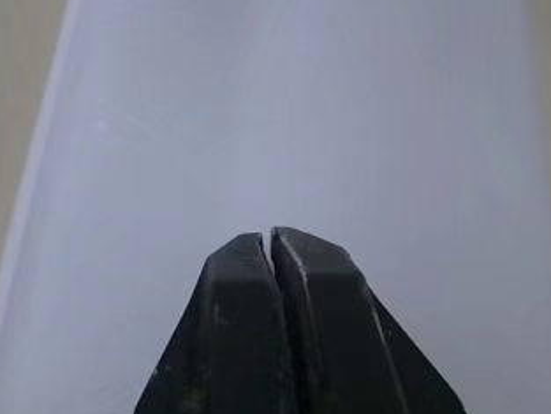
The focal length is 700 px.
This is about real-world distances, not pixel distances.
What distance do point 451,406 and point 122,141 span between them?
0.087m

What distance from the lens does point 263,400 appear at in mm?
63

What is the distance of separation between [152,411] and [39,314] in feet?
0.205

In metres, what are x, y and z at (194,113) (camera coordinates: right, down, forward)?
(-0.016, -0.019, 0.138)

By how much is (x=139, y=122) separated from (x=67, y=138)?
0.015 metres

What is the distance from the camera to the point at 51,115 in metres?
0.136

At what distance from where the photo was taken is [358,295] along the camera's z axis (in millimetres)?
75

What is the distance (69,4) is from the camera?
149mm

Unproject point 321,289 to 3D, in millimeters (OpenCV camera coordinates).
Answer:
(5, 9, 75)

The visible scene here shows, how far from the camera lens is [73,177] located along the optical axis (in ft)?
0.429

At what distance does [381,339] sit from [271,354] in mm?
11

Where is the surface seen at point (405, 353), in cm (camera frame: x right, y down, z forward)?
(1.3, 1.5, 7.2)

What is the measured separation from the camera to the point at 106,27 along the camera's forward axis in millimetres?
146

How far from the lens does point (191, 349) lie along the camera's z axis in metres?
0.070

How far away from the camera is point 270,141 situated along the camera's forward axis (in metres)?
0.136

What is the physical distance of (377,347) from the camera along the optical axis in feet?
0.227
